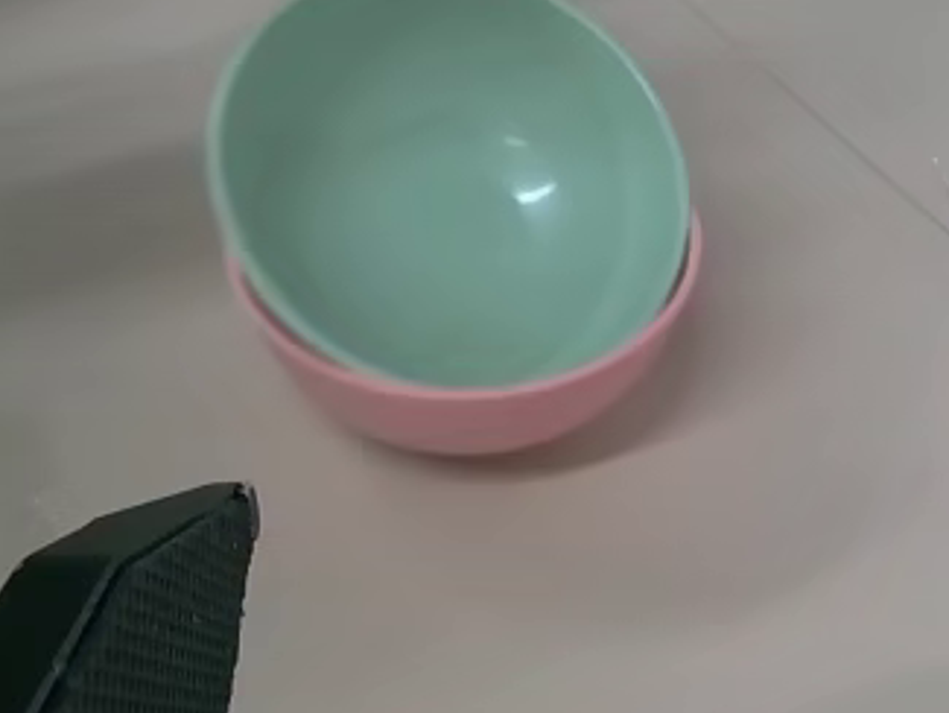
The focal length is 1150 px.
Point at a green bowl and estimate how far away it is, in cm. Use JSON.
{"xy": [448, 170], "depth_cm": 36.2}
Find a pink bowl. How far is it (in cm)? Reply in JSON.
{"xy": [404, 413], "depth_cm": 29.8}
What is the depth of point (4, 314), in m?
0.368
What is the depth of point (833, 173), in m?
0.453
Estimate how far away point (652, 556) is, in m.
0.319
